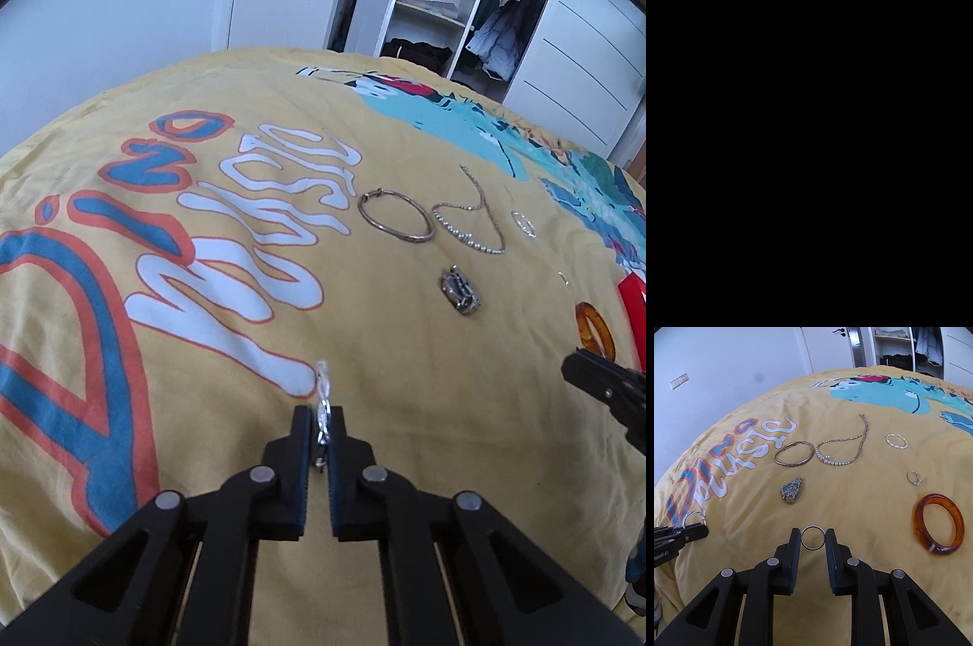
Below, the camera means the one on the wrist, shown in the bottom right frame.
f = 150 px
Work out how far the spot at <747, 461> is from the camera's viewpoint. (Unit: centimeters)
25.6 centimeters
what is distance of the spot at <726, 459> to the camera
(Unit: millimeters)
278 millimeters
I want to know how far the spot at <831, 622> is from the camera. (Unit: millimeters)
89 millimeters
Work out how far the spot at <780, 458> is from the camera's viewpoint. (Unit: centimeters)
25.1 centimeters
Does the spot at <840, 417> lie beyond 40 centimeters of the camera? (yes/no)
No
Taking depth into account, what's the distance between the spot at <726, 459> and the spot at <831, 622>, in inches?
12.8 inches
